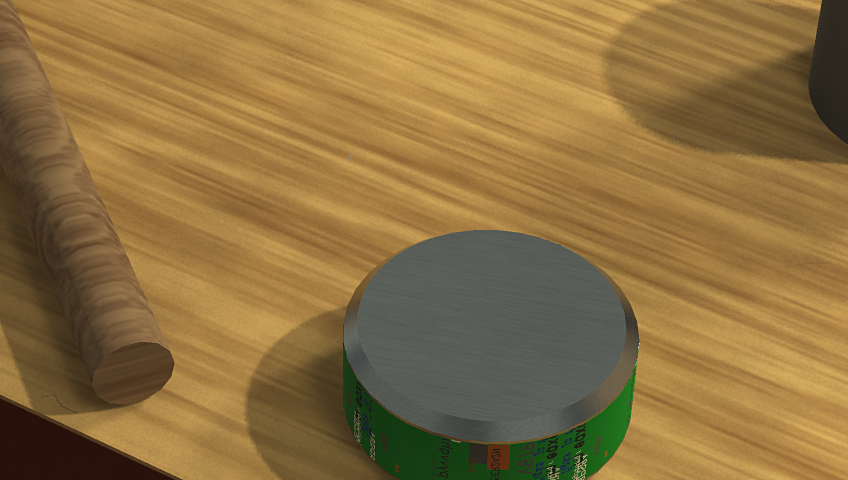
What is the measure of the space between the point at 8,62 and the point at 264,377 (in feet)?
0.482

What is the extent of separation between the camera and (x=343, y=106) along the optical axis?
816 mm

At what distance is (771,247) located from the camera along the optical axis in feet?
2.525

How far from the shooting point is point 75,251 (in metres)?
0.726

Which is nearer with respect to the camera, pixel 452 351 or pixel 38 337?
pixel 452 351

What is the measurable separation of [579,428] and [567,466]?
0.047ft

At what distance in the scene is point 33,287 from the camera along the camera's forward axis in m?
0.750

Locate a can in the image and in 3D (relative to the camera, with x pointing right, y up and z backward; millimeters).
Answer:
(489, 360), at (18, -34, -682)

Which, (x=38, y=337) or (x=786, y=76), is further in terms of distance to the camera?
(x=786, y=76)

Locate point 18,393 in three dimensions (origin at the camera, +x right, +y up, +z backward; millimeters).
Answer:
(-120, -45, -717)

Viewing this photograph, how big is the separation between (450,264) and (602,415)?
68mm

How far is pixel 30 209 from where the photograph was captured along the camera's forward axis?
29.41 inches

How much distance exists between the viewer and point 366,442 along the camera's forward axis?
693mm

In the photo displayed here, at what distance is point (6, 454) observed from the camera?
1.582m

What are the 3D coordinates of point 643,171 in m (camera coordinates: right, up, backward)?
(0.072, 0.022, -0.795)

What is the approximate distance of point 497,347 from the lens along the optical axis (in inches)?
27.01

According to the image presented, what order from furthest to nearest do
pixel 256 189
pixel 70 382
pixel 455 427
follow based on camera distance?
pixel 256 189, pixel 70 382, pixel 455 427

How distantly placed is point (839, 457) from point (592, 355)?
3.23 inches
